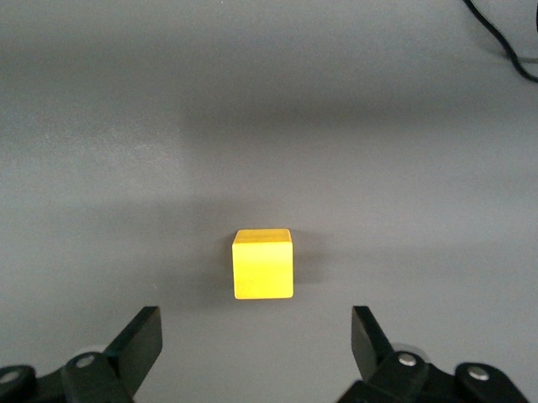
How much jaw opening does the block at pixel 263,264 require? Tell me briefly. The span of the block at pixel 263,264 from edge to edge is 5.1 centimetres.
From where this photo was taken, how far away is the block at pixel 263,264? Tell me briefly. The block at pixel 263,264 lies at roughly 26.9 centimetres from the camera.
